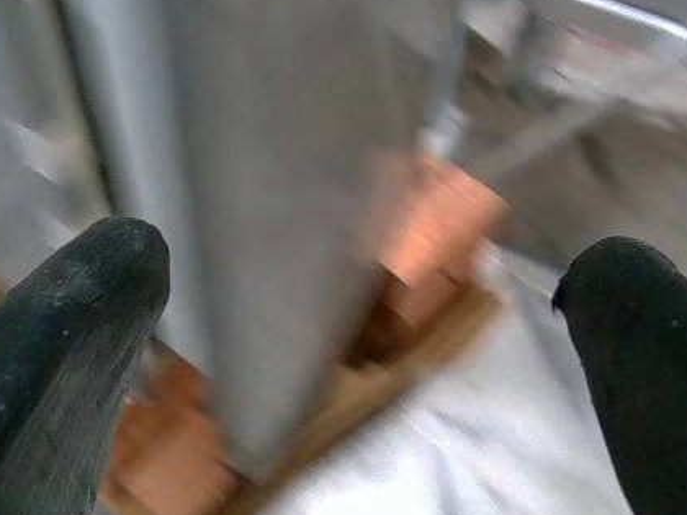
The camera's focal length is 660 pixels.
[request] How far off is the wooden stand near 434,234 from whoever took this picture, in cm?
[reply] The depth is 90 centimeters.
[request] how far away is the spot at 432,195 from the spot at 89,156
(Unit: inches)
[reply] Around 24 inches.
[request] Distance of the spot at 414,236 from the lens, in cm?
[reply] It's about 89 centimeters away.
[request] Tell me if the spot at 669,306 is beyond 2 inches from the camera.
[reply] yes
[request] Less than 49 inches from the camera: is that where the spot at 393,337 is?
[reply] yes
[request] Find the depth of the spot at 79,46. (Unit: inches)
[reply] 13 inches or so.
